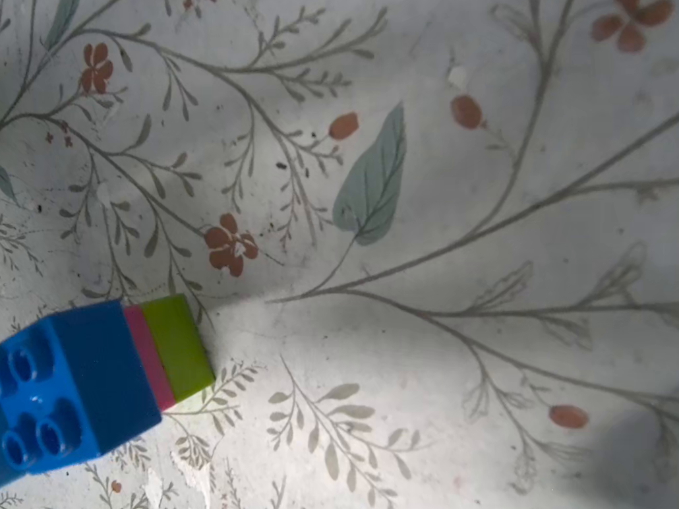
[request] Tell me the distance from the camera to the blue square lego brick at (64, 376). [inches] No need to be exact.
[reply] 4
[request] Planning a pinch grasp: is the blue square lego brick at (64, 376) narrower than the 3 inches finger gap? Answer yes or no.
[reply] yes
